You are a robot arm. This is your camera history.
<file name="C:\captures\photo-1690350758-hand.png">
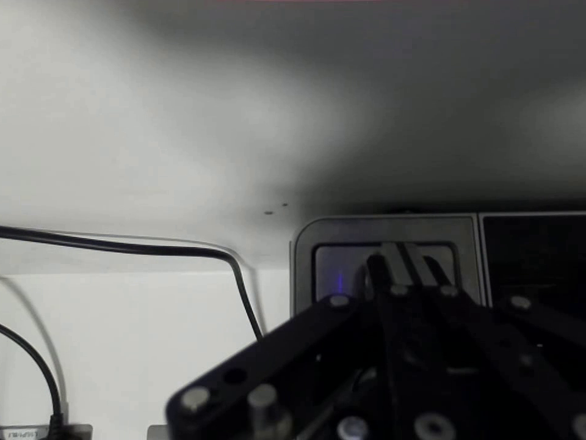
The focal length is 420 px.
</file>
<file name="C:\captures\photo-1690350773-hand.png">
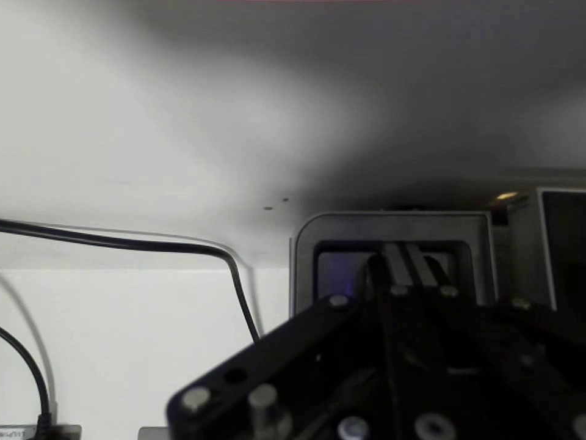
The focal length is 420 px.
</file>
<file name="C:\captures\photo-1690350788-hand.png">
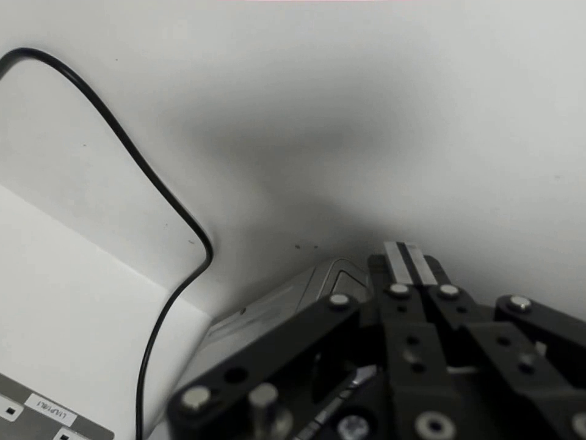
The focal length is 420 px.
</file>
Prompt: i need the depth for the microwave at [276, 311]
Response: The microwave at [276, 311] sits about 0.352 m away.

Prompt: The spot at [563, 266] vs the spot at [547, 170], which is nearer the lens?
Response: Should be the spot at [547, 170].

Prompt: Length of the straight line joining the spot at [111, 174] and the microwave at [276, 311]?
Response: About 0.201 m, straight-line.

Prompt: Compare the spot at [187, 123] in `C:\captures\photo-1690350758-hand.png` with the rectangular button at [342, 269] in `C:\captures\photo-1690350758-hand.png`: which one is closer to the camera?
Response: The spot at [187, 123] in `C:\captures\photo-1690350758-hand.png`, it seems.

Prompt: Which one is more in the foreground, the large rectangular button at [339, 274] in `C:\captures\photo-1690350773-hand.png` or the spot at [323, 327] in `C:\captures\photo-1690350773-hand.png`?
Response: Going with the spot at [323, 327] in `C:\captures\photo-1690350773-hand.png`.

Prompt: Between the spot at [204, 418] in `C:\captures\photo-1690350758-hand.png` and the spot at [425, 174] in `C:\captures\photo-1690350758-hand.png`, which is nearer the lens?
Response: Closer: the spot at [204, 418] in `C:\captures\photo-1690350758-hand.png`

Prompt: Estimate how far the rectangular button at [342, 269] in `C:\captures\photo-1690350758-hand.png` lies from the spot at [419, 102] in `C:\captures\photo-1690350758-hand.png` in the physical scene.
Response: 0.081 m or so.

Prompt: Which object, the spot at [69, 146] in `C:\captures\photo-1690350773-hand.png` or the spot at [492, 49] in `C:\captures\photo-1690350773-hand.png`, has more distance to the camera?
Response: Looks like the spot at [69, 146] in `C:\captures\photo-1690350773-hand.png`.

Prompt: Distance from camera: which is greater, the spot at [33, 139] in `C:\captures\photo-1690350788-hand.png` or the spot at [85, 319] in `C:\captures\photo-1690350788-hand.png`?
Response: That's the spot at [85, 319] in `C:\captures\photo-1690350788-hand.png`.

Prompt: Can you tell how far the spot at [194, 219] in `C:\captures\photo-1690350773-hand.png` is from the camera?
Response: Maybe 0.242 m.

